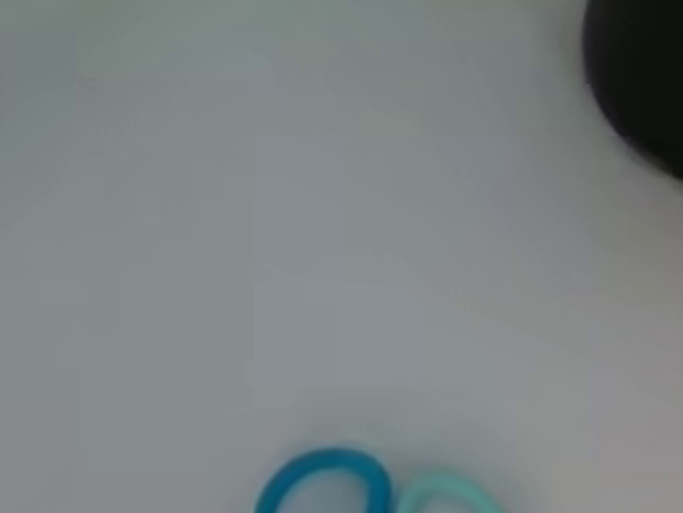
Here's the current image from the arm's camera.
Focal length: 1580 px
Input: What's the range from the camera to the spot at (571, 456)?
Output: 32.1cm
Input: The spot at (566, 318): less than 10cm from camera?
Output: no
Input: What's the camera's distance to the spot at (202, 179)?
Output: 34.9cm
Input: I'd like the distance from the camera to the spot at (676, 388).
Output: 32.6cm
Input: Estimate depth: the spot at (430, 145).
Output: 35.2cm
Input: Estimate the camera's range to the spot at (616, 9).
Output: 32.3cm
